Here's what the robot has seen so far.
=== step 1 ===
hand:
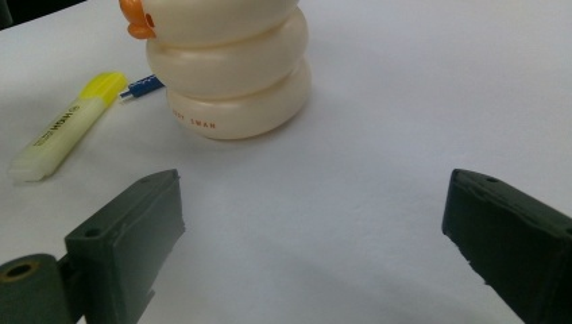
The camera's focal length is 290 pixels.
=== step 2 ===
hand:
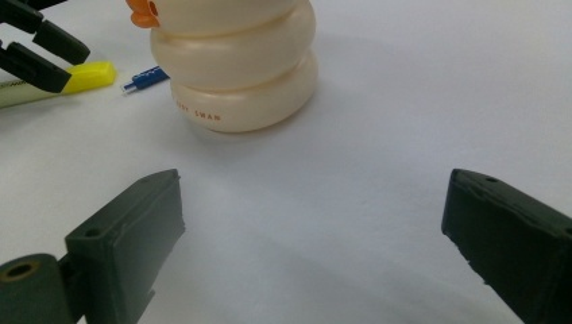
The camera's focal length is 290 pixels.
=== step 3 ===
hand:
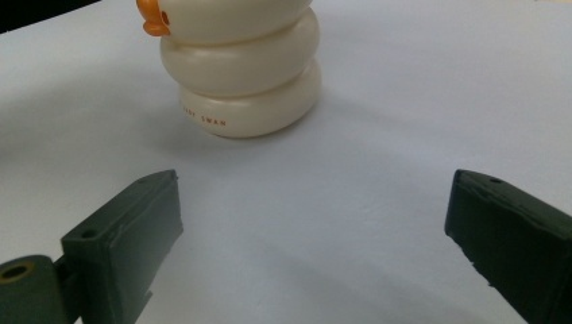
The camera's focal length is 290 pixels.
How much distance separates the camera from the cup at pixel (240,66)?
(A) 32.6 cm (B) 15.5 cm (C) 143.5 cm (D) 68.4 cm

B

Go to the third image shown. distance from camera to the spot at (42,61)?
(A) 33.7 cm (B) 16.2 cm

A

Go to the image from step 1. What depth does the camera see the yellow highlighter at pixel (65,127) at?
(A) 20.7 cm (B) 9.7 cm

A

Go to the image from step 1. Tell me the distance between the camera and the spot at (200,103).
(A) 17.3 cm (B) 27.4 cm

A

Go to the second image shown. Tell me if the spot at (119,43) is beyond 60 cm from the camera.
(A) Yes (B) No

B

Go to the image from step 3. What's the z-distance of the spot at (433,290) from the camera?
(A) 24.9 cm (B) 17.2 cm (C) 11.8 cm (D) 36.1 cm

C

